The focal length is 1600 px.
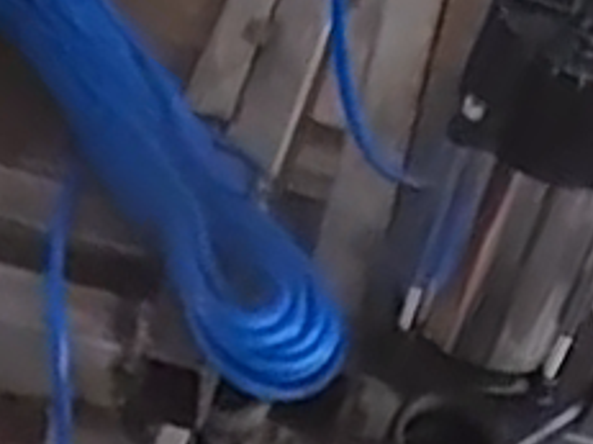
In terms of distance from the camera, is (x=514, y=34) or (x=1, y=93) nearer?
(x=514, y=34)

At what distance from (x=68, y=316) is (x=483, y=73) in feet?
0.84

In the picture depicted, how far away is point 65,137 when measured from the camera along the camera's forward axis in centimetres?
84.2

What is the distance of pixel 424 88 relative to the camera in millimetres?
987

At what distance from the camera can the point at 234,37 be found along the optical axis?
37.16 inches

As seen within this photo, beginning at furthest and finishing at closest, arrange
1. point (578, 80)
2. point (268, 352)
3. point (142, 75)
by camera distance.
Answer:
point (142, 75) > point (268, 352) > point (578, 80)

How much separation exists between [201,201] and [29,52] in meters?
0.14

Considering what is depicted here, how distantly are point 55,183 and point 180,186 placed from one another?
0.213ft

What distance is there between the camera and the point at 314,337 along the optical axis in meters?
0.75

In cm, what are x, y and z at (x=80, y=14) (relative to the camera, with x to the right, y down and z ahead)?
(-11.6, -11.2, 86.3)

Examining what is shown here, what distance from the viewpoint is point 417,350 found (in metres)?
0.77

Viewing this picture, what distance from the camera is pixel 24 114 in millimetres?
857

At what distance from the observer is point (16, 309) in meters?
0.78

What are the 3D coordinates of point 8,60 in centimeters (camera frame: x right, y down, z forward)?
(-15.7, -8.8, 87.6)

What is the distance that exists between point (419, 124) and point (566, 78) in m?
0.36

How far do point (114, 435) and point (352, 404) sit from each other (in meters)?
0.12

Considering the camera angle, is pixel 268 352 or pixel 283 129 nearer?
pixel 268 352

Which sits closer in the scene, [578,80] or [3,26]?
[578,80]

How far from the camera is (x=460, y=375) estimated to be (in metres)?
0.77

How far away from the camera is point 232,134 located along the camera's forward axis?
899 millimetres

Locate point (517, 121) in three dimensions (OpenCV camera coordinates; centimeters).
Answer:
(8.8, -4.0, 64.1)

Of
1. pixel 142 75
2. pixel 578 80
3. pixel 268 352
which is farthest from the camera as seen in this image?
pixel 142 75
